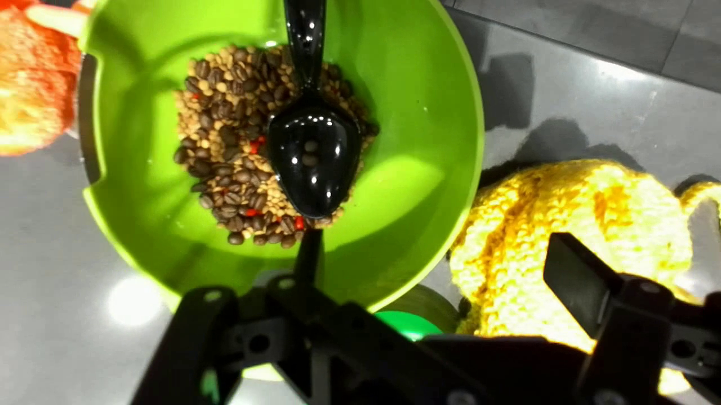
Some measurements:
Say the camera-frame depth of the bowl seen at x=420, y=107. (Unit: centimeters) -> 23.4
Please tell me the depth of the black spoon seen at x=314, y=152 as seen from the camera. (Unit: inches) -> 9.2
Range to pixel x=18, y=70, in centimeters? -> 20.9
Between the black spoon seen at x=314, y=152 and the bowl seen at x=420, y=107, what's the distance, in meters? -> 0.065
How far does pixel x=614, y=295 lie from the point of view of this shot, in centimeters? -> 12.2
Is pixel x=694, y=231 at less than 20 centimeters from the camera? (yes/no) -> no
